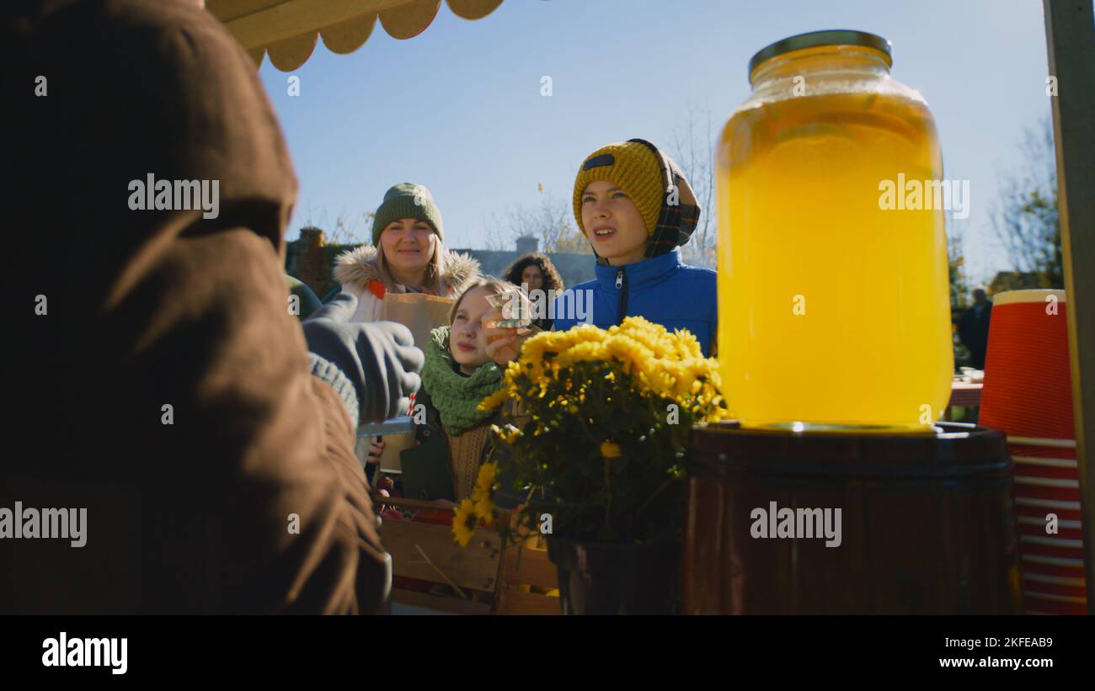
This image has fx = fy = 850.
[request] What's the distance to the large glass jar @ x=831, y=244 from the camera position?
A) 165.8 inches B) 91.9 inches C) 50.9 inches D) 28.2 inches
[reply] D
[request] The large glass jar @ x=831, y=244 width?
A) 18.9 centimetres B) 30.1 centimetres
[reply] A
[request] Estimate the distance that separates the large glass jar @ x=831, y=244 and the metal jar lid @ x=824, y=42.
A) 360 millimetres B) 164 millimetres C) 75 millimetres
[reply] B
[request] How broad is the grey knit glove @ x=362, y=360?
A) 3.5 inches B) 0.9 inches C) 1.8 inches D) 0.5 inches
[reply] A
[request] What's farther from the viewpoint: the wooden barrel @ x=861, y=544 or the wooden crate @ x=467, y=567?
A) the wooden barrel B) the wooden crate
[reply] B
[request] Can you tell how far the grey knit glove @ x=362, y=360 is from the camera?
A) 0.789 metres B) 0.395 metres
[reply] A
